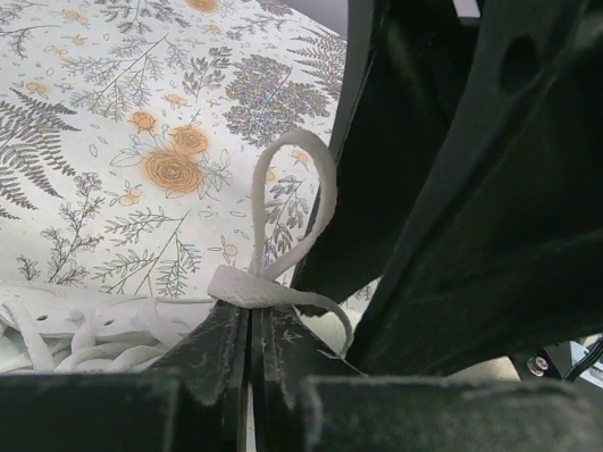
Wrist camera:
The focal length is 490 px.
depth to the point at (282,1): 650 mm
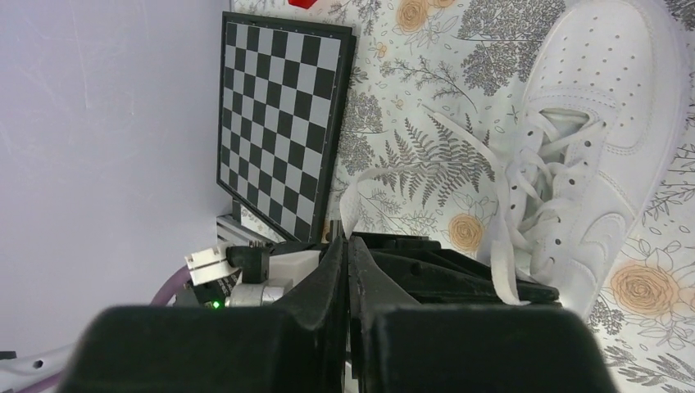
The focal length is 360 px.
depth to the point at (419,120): 386 mm
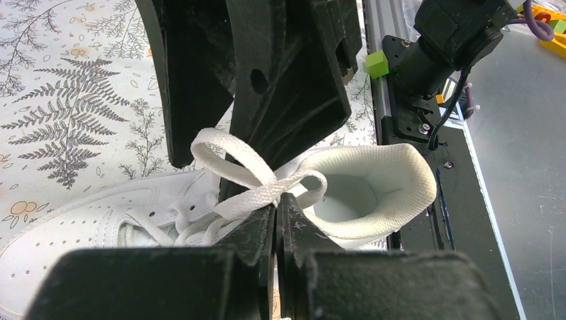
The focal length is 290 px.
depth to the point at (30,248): 167 mm
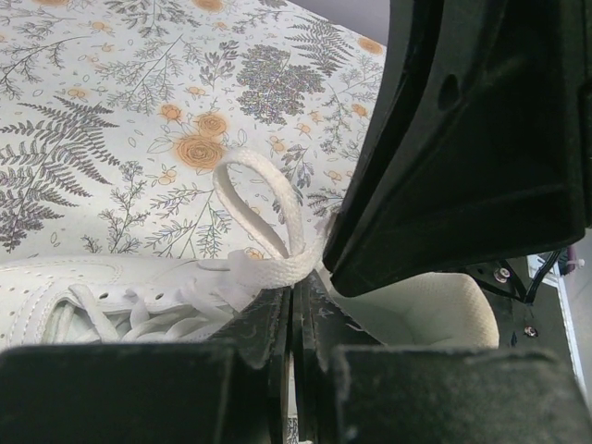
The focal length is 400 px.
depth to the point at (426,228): 125 mm
